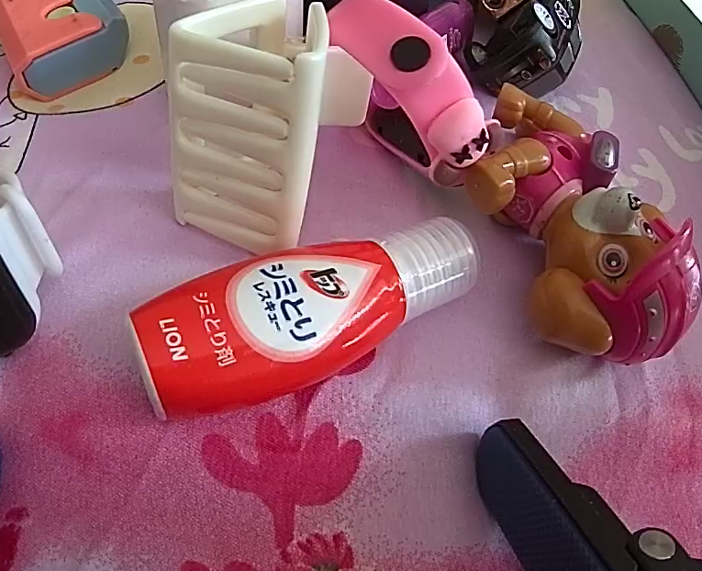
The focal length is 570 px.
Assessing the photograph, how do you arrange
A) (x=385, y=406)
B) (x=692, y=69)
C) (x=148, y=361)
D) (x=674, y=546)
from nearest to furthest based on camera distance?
(x=674, y=546)
(x=148, y=361)
(x=385, y=406)
(x=692, y=69)

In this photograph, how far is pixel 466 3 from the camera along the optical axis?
0.598 feet

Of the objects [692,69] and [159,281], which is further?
[692,69]

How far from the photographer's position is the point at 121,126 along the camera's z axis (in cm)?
14.8

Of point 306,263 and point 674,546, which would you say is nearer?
point 674,546

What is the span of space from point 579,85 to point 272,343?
164 millimetres

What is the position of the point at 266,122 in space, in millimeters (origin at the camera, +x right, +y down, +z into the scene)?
(-15, -30, 101)

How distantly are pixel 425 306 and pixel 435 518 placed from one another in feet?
0.14

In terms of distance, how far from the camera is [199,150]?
4.39 inches

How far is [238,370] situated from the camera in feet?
0.32

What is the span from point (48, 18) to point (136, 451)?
0.14m

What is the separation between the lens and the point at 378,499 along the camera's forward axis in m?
0.10

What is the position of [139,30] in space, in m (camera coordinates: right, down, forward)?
(-0.073, -0.092, 0.176)

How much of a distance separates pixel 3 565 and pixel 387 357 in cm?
8.8

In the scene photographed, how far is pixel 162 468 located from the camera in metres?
0.10

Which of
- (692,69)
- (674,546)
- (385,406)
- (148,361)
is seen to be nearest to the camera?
(674,546)

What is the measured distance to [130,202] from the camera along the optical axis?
0.13 meters

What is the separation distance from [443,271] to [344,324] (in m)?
0.03

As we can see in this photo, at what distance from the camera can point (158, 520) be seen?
0.303 feet

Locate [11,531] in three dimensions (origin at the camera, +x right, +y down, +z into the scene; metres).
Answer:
(-0.061, 0.047, 0.084)

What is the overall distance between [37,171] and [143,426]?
8.0 centimetres

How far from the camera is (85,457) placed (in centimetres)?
9.6
